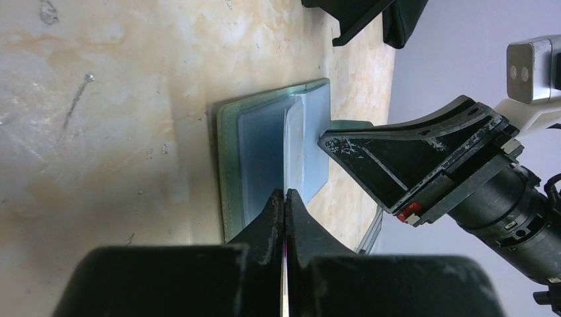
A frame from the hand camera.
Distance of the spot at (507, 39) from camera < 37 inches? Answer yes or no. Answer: yes
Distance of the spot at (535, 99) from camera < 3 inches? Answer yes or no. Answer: no
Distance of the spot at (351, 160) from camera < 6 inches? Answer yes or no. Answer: no
